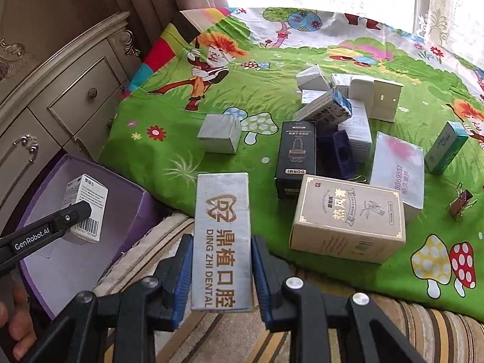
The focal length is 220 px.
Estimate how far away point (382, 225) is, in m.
0.138
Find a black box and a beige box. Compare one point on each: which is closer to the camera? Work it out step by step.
Black box: at (297, 149), depth ≈ 21.7 cm
Beige box: at (342, 219), depth ≈ 15.1 cm
Compare the depths: 15.1 < 21.7
Answer: beige box
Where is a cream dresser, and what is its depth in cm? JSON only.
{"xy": [63, 107], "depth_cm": 41.6}
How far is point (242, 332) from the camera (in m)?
0.123
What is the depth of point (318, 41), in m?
0.454
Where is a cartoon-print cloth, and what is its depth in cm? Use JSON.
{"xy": [237, 62], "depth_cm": 44.9}
